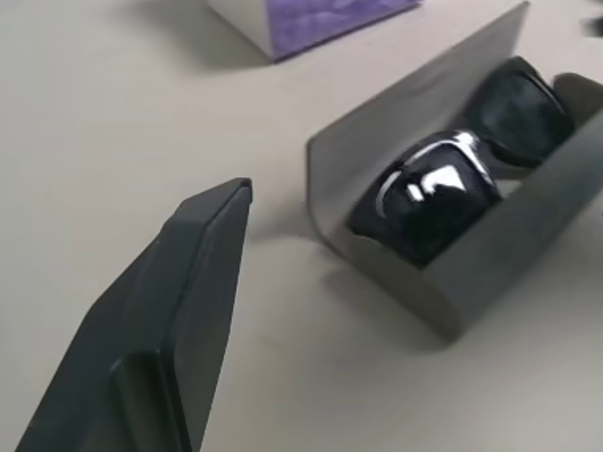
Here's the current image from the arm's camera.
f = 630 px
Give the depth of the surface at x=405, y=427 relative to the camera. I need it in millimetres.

roughly 228 mm

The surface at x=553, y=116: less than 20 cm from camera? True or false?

false

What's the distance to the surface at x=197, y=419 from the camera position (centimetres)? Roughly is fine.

roughly 10 cm

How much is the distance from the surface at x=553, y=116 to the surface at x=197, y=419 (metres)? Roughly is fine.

roughly 0.26 m

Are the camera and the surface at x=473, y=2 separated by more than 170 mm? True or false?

true

